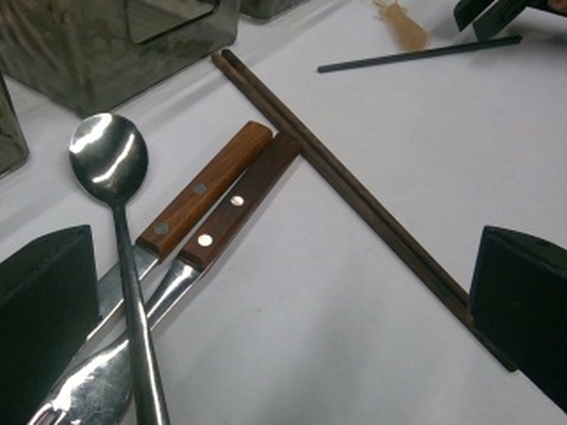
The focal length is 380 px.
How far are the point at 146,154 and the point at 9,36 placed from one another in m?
0.103

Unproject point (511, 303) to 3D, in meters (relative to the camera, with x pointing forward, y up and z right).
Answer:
(0.074, -0.017, 0.041)

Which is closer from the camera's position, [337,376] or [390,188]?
[337,376]

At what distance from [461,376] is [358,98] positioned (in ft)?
0.623

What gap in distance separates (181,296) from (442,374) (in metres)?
0.100

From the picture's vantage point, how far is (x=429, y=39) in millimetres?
370

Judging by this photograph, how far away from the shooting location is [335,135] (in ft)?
0.780

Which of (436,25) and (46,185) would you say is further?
(436,25)

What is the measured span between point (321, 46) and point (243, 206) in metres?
0.208

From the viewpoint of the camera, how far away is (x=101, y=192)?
16.7 cm

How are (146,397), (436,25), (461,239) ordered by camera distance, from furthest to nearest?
(436,25) → (461,239) → (146,397)

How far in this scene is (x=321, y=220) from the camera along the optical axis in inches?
7.35

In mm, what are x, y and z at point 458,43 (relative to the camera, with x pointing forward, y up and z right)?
(374, 159, 162)

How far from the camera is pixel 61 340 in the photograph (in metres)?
0.069

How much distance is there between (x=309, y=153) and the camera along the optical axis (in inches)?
8.44

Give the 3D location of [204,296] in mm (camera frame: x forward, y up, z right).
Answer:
(147, -33, -31)

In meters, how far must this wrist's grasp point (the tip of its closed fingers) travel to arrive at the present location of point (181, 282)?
0.055

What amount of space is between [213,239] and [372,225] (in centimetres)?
7.9

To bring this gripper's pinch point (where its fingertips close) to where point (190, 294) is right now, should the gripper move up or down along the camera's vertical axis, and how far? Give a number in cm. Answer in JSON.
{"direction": "down", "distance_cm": 2.6}

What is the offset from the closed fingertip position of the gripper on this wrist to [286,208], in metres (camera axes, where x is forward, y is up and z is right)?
(0.075, 0.009, 0.001)

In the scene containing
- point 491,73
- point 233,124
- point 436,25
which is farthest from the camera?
point 436,25

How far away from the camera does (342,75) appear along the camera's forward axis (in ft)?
0.965

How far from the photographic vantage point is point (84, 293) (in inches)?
2.98

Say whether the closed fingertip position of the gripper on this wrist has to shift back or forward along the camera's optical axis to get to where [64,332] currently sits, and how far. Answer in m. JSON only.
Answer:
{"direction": "back", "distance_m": 0.043}

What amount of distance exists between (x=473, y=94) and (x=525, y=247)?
0.274 metres

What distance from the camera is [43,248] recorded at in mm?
68

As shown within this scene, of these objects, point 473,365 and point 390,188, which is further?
point 390,188
